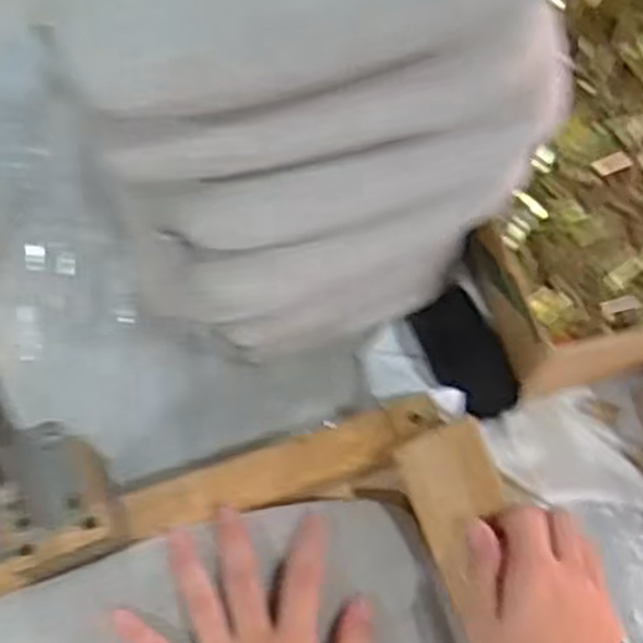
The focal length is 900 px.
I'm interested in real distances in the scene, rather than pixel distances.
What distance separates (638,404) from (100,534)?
0.40 m

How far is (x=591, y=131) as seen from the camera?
778mm

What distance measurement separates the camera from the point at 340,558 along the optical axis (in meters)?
0.59

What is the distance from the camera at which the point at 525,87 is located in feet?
1.28

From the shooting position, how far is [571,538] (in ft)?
1.78

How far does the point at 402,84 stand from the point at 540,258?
38.4cm

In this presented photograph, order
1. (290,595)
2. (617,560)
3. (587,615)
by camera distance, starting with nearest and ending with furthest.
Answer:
(587,615) → (290,595) → (617,560)

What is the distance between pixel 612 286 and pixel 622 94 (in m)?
0.18

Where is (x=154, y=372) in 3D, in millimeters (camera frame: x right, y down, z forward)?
(-130, 42, 707)

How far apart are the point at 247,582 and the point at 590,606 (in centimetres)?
21.1

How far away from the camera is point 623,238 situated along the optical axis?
0.74 metres

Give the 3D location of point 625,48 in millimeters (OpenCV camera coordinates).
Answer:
(260, -227, 802)

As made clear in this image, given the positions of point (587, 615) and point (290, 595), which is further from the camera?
point (290, 595)

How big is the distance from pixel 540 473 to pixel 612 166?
0.27m

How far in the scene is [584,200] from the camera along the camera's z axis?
0.75m

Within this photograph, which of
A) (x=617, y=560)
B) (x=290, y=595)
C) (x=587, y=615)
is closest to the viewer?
(x=587, y=615)

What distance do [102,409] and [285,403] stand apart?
0.15 m

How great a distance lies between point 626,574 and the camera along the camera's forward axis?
627 mm

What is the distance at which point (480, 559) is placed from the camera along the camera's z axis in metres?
0.53

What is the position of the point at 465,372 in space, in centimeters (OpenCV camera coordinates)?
(12.5, 4.6, 77.2)

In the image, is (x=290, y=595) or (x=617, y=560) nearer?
(x=290, y=595)

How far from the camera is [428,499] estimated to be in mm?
569
